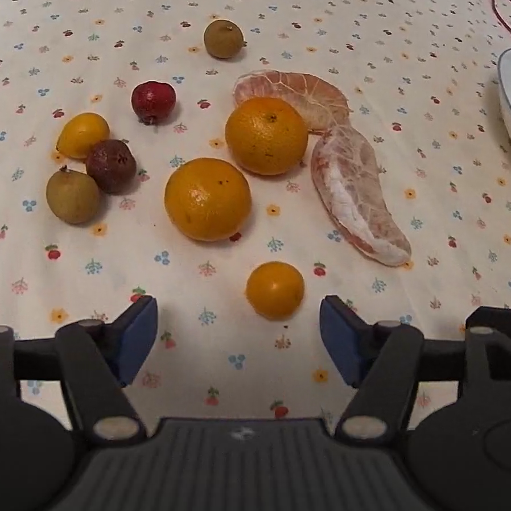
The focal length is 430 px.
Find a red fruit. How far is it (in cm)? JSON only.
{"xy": [153, 99], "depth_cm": 22.3}
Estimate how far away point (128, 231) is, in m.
0.20
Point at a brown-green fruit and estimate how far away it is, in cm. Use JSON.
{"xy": [74, 197], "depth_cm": 18.2}
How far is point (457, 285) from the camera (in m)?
0.21
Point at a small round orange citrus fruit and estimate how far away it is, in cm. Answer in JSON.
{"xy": [206, 194], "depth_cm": 18.2}
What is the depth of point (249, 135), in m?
0.21
